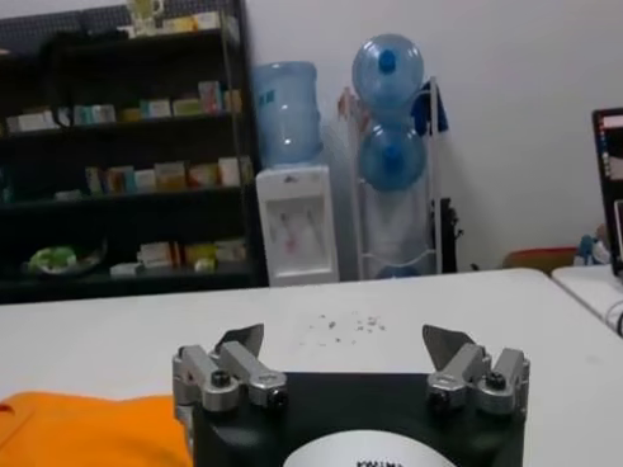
Prompt: Nearer to camera: the surface at (136,255), or the surface at (226,36)? Use a full sentence.
Response: In the depth comparison of the surface at (136,255) and the surface at (226,36), the closer one is the surface at (226,36).

Prompt: Estimate how far the surface at (610,231) lies from the surface at (560,135) in the physical scene. [m] Use a full sentence.
Response: In the real scene, the surface at (560,135) and the surface at (610,231) are separated by 1.55m, point to point.

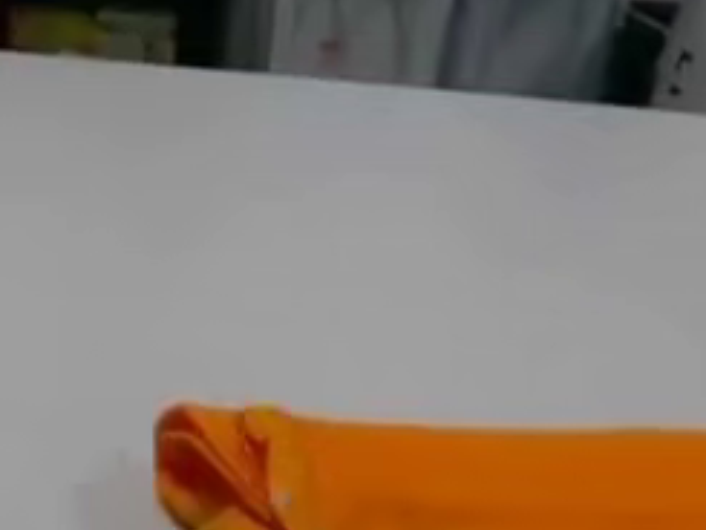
Prompt: Nearer to camera: the surface at (661,491), or the surface at (482,33)? Use a full sentence.
Response: In the depth comparison of the surface at (661,491) and the surface at (482,33), the closer one is the surface at (661,491).

Prompt: Estimate how far the surface at (661,491) lies from the surface at (482,33) in the physical scene. [m] Use a full sentence.
Response: In the real scene, the surface at (482,33) and the surface at (661,491) are separated by 1.87m, point to point.

